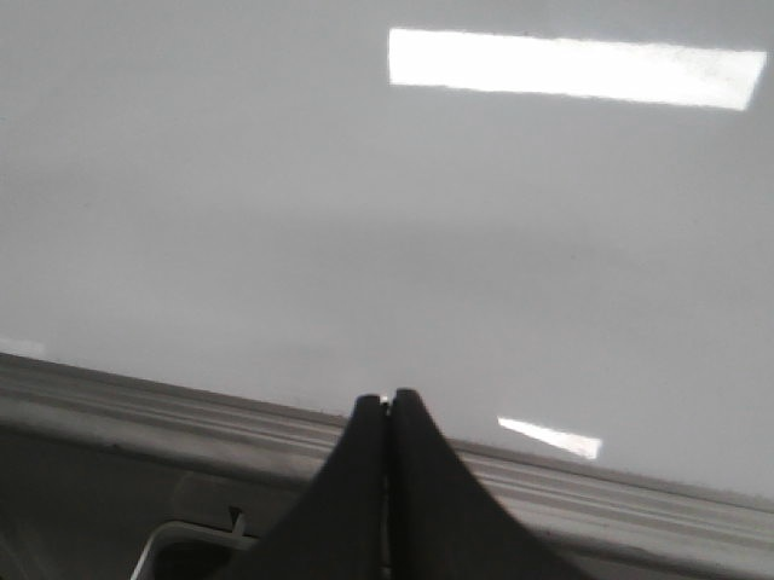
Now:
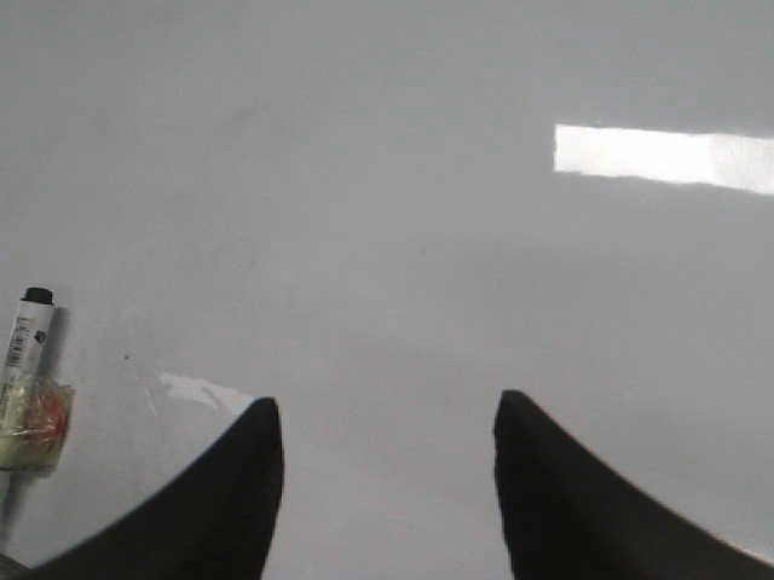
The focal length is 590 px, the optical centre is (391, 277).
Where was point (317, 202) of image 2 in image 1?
out of view
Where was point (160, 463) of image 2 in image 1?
out of view
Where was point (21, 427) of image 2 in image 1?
out of view
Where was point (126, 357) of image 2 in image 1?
out of view
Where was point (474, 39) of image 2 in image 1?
out of view
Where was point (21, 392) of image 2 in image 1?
out of view
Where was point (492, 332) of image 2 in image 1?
out of view
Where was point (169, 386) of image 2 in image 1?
out of view
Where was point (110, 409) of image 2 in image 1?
out of view
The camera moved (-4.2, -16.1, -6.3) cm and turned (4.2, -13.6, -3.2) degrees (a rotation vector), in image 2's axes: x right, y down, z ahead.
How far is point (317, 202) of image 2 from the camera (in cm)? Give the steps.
Match in image 1: out of view, so can't triangulate
Depth by eye ≈ 31.9 cm
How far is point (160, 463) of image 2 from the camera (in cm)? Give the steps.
Match in image 1: out of view, so can't triangulate
Depth by eye ≈ 31.8 cm
